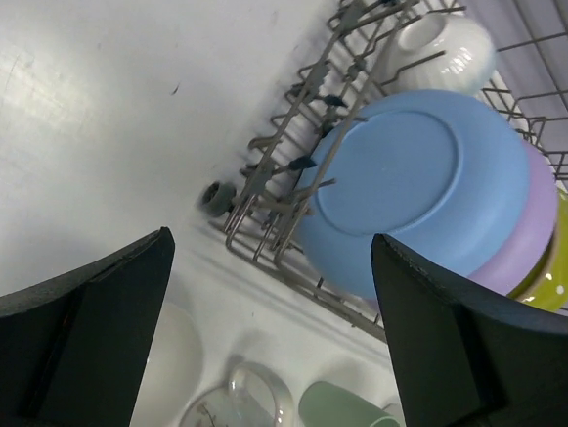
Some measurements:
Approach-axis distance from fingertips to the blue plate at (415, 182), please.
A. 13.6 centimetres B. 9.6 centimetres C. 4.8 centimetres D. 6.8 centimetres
B.
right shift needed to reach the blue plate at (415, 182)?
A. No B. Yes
B.
